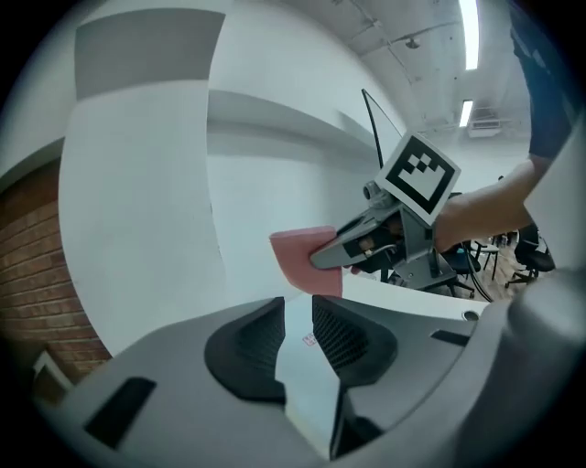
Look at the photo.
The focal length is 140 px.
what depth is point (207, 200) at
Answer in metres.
0.27 metres.
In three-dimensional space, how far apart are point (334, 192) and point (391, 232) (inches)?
30 inches.
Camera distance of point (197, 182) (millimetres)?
259 millimetres.
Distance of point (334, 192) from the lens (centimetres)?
82 centimetres.
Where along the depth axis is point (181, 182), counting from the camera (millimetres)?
239 millimetres.
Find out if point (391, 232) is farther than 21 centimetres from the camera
No.
